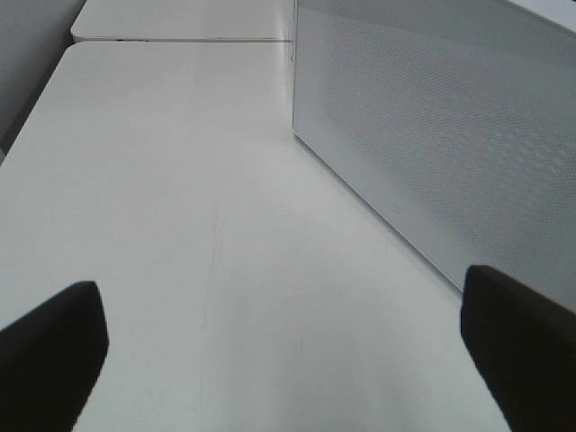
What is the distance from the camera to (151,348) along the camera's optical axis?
14.33 inches

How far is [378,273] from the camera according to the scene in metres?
0.413

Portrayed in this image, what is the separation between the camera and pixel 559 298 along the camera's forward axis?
0.302m

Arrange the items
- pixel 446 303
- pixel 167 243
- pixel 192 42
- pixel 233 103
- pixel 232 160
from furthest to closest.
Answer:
pixel 192 42 → pixel 233 103 → pixel 232 160 → pixel 167 243 → pixel 446 303

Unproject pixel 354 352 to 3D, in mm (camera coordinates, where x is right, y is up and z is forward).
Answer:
(55, -127, 362)

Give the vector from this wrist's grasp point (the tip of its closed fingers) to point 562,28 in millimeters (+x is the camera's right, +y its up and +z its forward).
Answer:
(142, 118, 108)

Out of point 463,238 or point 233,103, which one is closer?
point 463,238

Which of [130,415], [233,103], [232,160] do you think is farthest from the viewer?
[233,103]

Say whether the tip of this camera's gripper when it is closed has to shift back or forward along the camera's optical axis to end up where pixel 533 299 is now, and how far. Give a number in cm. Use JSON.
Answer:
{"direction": "back", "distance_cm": 2.2}

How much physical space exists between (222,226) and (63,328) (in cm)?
34.9

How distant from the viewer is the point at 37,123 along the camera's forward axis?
1.828 ft

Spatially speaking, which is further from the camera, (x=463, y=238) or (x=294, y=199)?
(x=294, y=199)

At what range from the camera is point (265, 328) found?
376 mm

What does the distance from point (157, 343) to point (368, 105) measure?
0.272m

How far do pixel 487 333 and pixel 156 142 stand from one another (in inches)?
18.97

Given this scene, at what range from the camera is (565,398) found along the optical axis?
82 mm

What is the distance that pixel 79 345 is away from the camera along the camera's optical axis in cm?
10.7

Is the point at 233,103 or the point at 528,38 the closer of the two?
the point at 528,38

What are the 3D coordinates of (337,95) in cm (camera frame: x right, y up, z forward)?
(5.0, 9.8, 43.2)

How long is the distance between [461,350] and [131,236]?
316 millimetres

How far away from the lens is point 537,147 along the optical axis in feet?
0.893

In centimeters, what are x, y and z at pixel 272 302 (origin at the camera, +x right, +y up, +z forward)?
(-1.3, -9.4, 39.1)

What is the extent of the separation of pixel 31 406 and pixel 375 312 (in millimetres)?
329

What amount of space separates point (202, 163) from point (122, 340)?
0.215 meters

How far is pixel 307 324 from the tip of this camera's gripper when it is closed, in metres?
0.269

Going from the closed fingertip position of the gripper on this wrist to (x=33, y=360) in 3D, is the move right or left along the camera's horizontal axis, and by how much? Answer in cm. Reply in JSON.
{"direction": "left", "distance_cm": 5.0}

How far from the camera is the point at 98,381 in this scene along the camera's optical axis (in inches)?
13.65
